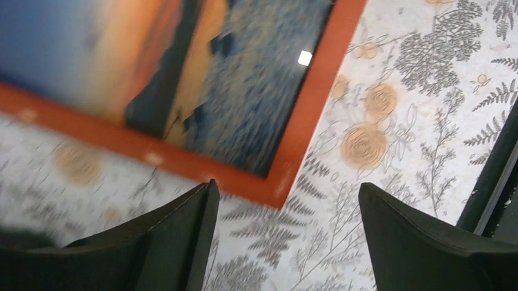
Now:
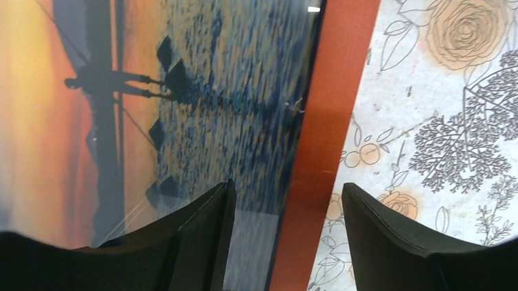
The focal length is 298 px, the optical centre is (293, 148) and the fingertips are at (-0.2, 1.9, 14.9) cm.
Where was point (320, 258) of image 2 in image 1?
[320, 131]
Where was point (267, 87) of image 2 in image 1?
out of view
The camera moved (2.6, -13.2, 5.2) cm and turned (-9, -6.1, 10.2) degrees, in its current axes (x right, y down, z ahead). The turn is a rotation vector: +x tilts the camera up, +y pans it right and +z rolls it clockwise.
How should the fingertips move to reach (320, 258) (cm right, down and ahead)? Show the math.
Match in image 1: (320, 131)
Lens distortion: small
With the camera's turn undone = (320, 131) rotated by (9, 6.1, -10.2) degrees = (345, 75)
Shift in y = 75 − 258 = -183 px
Pixels from centre = 75 − 148 = -73 px
Depth = (focal length × move down − pixels from centre × move ahead) / shift = (298 × (-13.2) − (-73) × 5.2) / (-183) = (-3933.6 − (-379.6)) / (-183) = -3554 / (-183) = 19.4 cm
Right of the camera = (x − centre x) × depth / focal length = (320 − 293) × 19.4 / 298 = 1.8 cm
Down from the camera = (y − centre y) × depth / focal length = (258 − 148) × 19.4 / 298 = 7.2 cm
From the fingertips = (right, down, depth) − fingertips = (1.8, 7.2, 19.4) − (-0.2, 1.9, 14.9) = (2.0, 5.3, 4.5) cm
Would closing now pinch that exact spot? no
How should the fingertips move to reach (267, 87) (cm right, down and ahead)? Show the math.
Match in image 1: out of view, so can't triangulate
Estimated depth ≈ 14.8 cm
Right of the camera = (x − centre x) × depth / focal length = (267 − 293) × 14.8 / 298 = -1.3 cm
Down from the camera = (y − centre y) × depth / focal length = (87 − 148) × 14.8 / 298 = -3.0 cm
From the fingertips = (right, down, depth) − fingertips = (-1.3, -3.0, 14.8) − (-0.2, 1.9, 14.9) = (-1.1, -4.9, -0.1) cm
Would closing now pinch that exact spot? no
